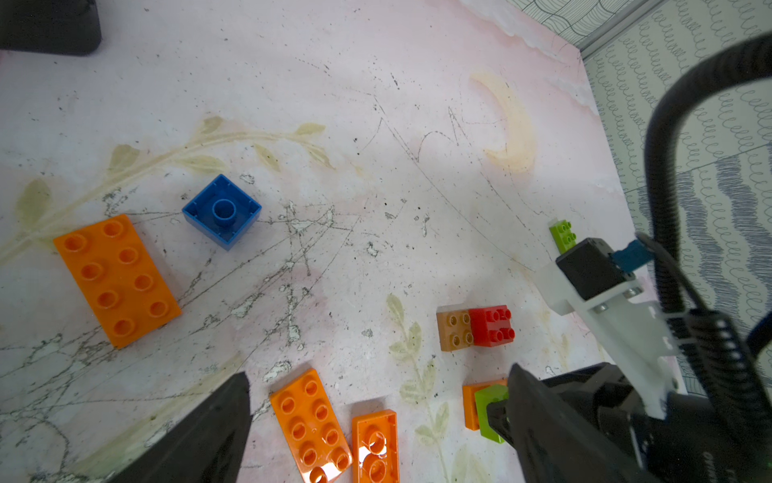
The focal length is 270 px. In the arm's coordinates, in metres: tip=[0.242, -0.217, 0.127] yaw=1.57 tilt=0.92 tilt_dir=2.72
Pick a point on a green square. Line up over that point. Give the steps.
Green square: at (494, 393)
Going straight down, the gripper lands at: (303, 364)
Error right in the image ≈ 0.159 m
Error up in the image ≈ -0.026 m
Image right, in the arm's axes = (cos(yaw), sin(yaw)) = (cos(1.57), sin(1.57)) = (0.001, 1.000)
Image up, in the arm's axes = (-sin(yaw), cos(yaw)) = (-1.000, 0.001)
Move = error right · image right + error up · image up = 0.159 · (0.001, 1.000) + (-0.026) · (-1.000, 0.001) = (0.026, 0.159) m
Goal = tip + move = (0.242, -0.217) + (0.026, 0.159) = (0.268, -0.058) m
Length of the move = √(0.026² + 0.159²) = 0.161 m
Lined up before moving (within 0.02 m)? 0.161 ≥ 0.02, so no
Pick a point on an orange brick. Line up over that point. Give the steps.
Orange brick: at (103, 252)
Going straight down, the gripper lands at: (303, 364)
Error right in the image ≈ -0.116 m
Error up in the image ≈ 0.057 m
Image right, in the arm's axes = (cos(yaw), sin(yaw)) = (cos(1.57), sin(1.57)) = (0.001, 1.000)
Image up, in the arm's axes = (-sin(yaw), cos(yaw)) = (-1.000, 0.001)
Move = error right · image right + error up · image up = -0.116 · (0.001, 1.000) + 0.057 · (-1.000, 0.001) = (-0.057, -0.116) m
Goal = tip + move = (0.242, -0.217) + (-0.057, -0.116) = (0.185, -0.333) m
Length of the move = √((-0.057)² + (-0.116)²) = 0.129 m
Lined up before moving (within 0.02 m)? 0.129 ≥ 0.02, so no
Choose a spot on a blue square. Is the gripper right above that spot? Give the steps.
Blue square: at (221, 212)
Going straight down, the gripper lands at: (303, 364)
Error right in the image ≈ -0.065 m
Error up in the image ≈ 0.088 m
Image right, in the arm's axes = (cos(yaw), sin(yaw)) = (cos(1.57), sin(1.57)) = (0.001, 1.000)
Image up, in the arm's axes = (-sin(yaw), cos(yaw)) = (-1.000, 0.001)
Move = error right · image right + error up · image up = -0.065 · (0.001, 1.000) + 0.088 · (-1.000, 0.001) = (-0.088, -0.065) m
Goal = tip + move = (0.242, -0.217) + (-0.088, -0.065) = (0.154, -0.282) m
Length of the move = √((-0.088)² + (-0.065)²) = 0.109 m
Lined up (within 0.02 m)? 0.109 ≥ 0.02, so no
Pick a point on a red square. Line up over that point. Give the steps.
Red square: at (491, 329)
Going straight down, the gripper lands at: (303, 364)
Error right in the image ≈ 0.160 m
Error up in the image ≈ 0.023 m
Image right, in the arm's axes = (cos(yaw), sin(yaw)) = (cos(1.57), sin(1.57)) = (0.001, 1.000)
Image up, in the arm's axes = (-sin(yaw), cos(yaw)) = (-1.000, 0.001)
Move = error right · image right + error up · image up = 0.160 · (0.001, 1.000) + 0.023 · (-1.000, 0.001) = (-0.023, 0.160) m
Goal = tip + move = (0.242, -0.217) + (-0.023, 0.160) = (0.219, -0.057) m
Length of the move = √((-0.023)² + 0.160²) = 0.162 m
Lined up before moving (within 0.02 m)? 0.162 ≥ 0.02, so no
